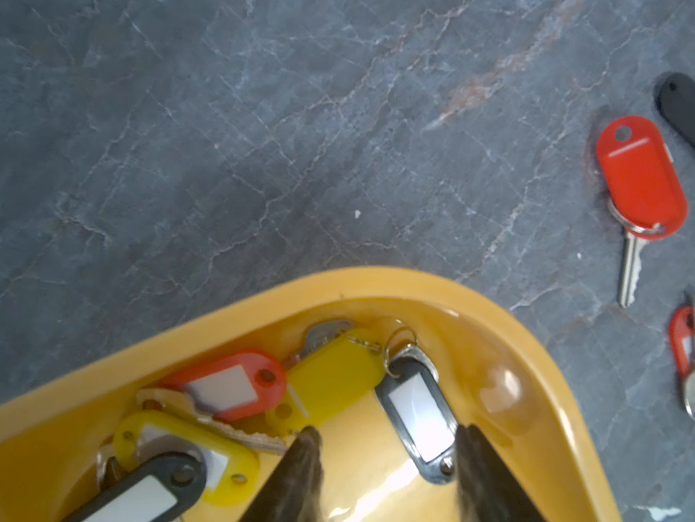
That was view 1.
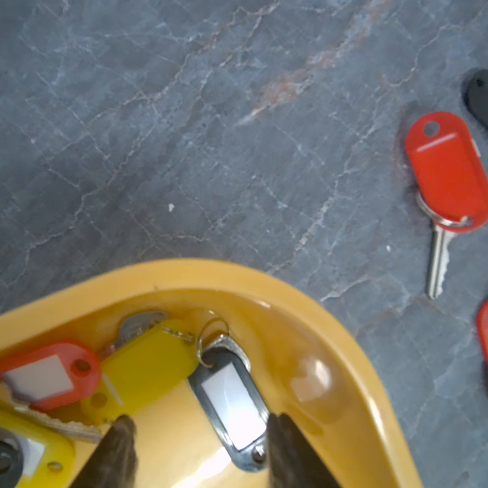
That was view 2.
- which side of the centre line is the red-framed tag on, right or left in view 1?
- right
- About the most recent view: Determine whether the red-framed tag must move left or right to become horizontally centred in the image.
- left
